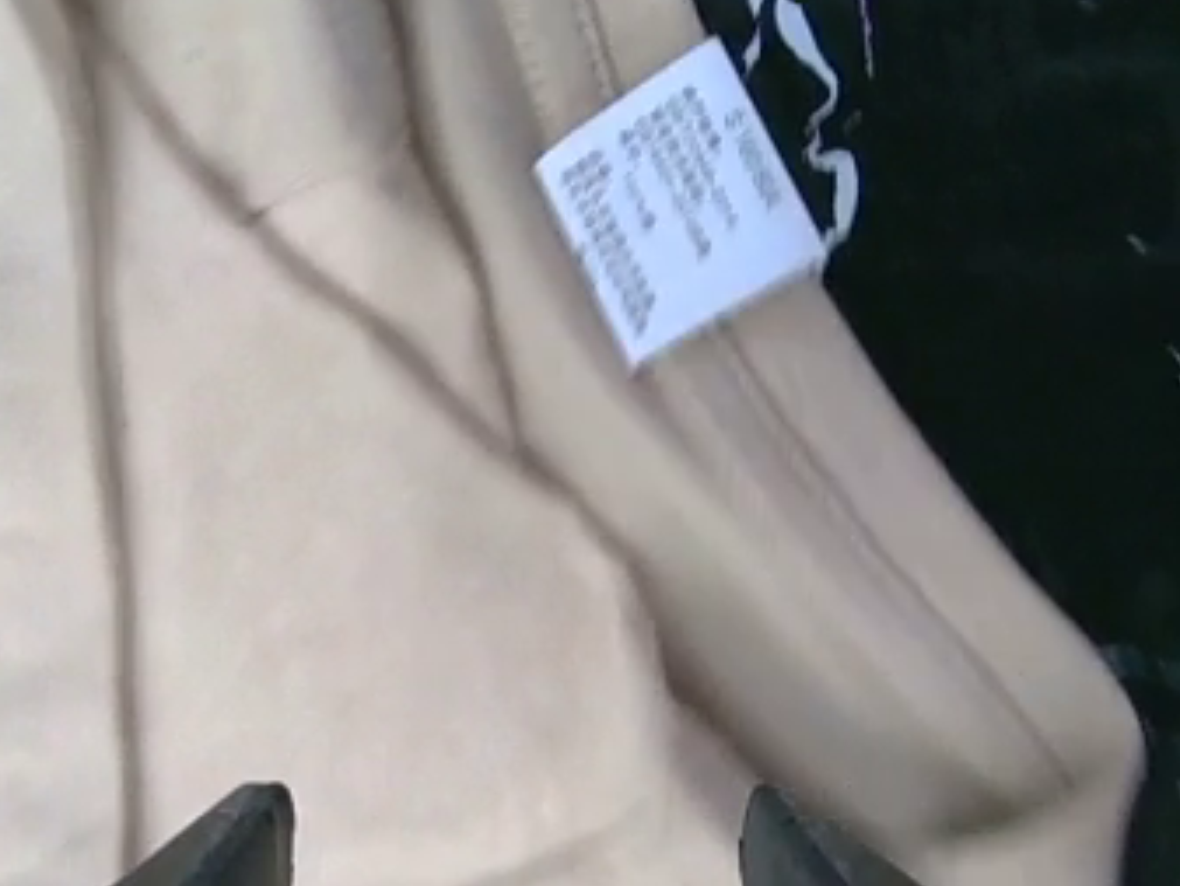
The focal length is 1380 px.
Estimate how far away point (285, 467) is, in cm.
21.3
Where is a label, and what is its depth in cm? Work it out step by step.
Position in the image: (681, 215)
Edges: (622, 98), (732, 313)
Span in the image = sqrt((732 - 622)^2 + (313 - 98)^2) = 242 px
True span ≈ 3.2 cm
Distance from the camera = focal length * true span / span in the image = 1380 * 3.2 / 242 = 18.2 cm
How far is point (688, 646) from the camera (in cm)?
20.4
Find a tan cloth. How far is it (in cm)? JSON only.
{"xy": [82, 411], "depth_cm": 22.3}
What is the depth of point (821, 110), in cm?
17.6
